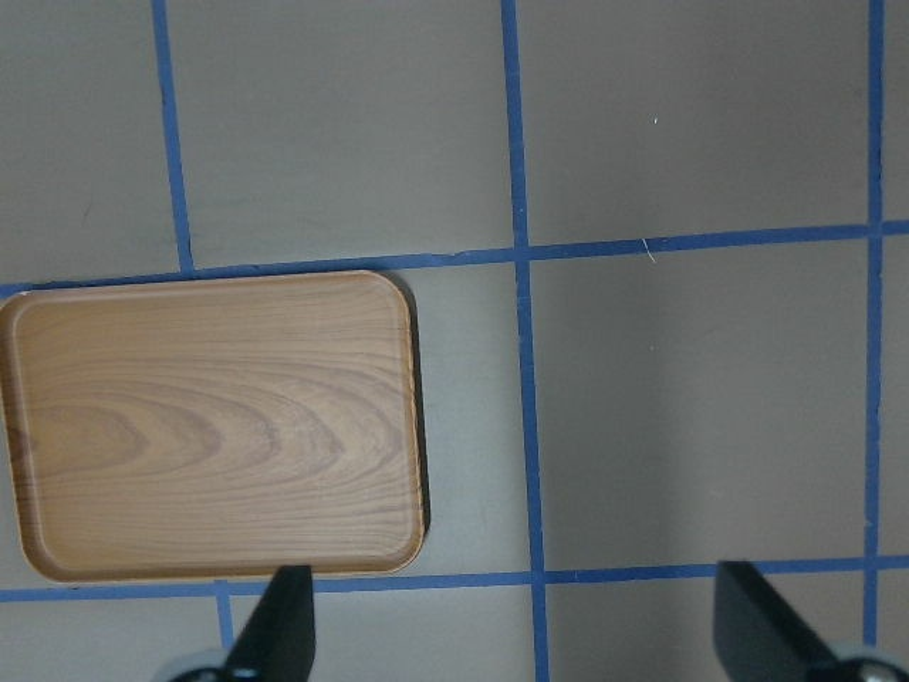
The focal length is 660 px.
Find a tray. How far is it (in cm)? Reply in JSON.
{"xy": [215, 428], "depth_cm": 49.4}
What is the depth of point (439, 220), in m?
0.469
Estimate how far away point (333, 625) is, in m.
0.509
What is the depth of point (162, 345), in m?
0.489
